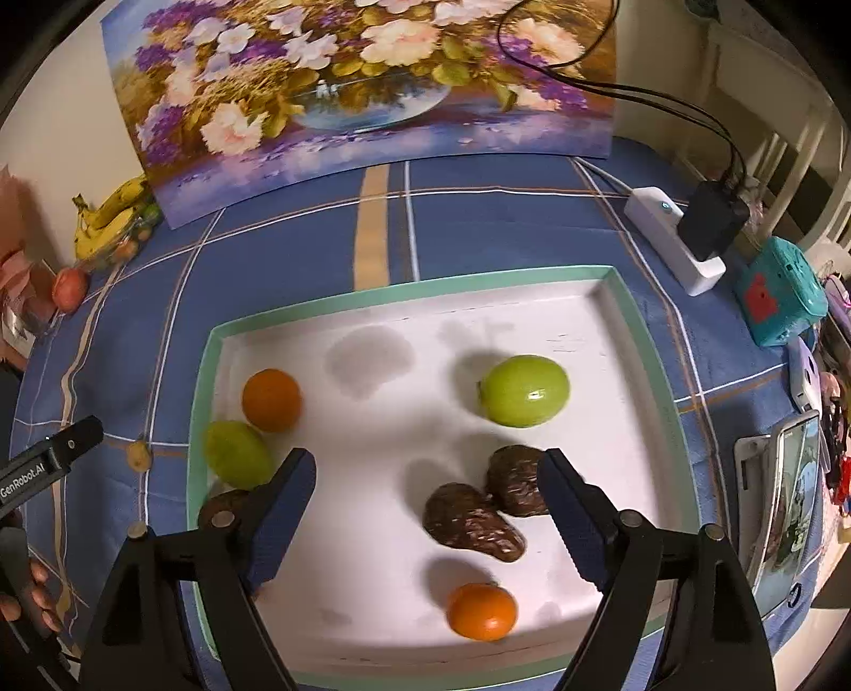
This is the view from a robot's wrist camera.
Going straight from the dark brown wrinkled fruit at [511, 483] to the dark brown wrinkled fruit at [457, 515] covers 2.9 centimetres.
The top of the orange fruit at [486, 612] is 3.2 centimetres above the work surface.
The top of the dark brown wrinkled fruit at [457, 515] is 3.0 centimetres above the work surface.
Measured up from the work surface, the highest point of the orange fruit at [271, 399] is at 3.0 centimetres.
